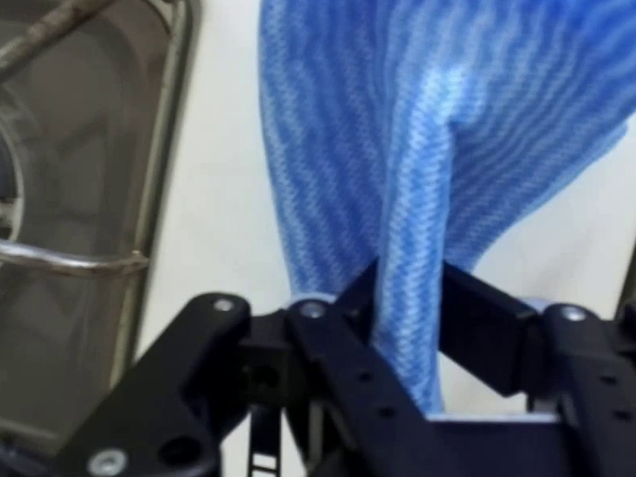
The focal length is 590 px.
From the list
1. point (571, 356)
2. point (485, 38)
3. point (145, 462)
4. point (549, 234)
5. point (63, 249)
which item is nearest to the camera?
point (145, 462)

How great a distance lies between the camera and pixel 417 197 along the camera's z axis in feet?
0.45

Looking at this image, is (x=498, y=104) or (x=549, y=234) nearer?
(x=498, y=104)

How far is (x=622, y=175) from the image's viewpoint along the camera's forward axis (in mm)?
208

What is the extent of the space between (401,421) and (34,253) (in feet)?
0.49

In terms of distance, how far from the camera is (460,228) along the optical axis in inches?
6.74

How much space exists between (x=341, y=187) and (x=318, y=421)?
76 millimetres

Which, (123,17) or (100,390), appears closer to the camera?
(123,17)

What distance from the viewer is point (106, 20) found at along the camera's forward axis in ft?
0.73

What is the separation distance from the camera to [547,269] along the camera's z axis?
0.699ft

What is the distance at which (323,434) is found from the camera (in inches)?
4.27

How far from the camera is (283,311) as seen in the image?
0.410 ft

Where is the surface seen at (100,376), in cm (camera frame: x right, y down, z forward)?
(-9.1, 5.8, 24.4)

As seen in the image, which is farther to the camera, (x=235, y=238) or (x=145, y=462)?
(x=235, y=238)

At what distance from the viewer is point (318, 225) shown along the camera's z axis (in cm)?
17.0

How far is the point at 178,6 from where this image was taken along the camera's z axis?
20.8 centimetres

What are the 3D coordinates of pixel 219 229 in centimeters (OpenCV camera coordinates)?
(-3.7, -0.3, 21.9)

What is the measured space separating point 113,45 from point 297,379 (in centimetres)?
17.0

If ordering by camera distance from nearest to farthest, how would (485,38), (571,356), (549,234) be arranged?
(571,356), (485,38), (549,234)

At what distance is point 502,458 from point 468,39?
9.7 cm

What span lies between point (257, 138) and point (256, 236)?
0.04 meters

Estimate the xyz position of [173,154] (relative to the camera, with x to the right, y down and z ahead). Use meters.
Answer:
(-0.054, -0.031, 0.219)
